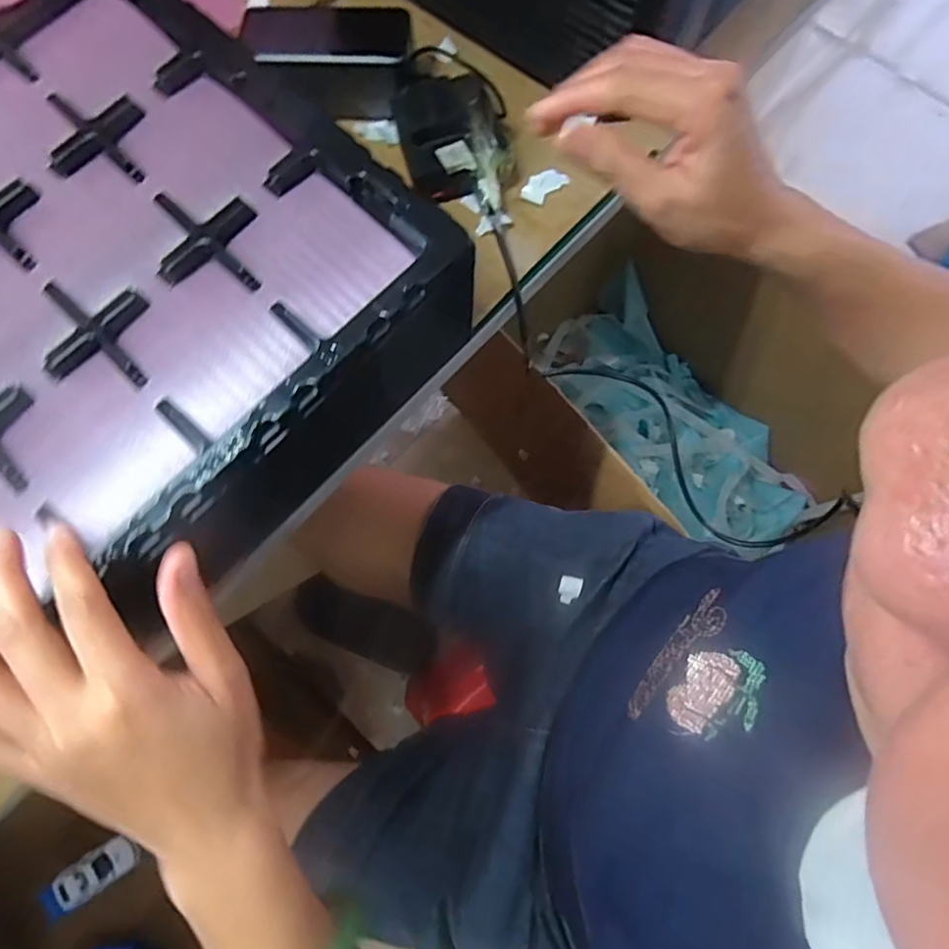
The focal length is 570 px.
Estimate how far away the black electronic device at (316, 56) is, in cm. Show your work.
Opposite edges: (239, 35), (413, 42)
Actual size ≈ 13.6 cm
Apparent size = √((413 − 239)² + (42 − 35)²) = 174 px
Distance from the camera = focal length × actual size ÷ apparent size = 570 × 13.6 ÷ 174 = 44.6 cm
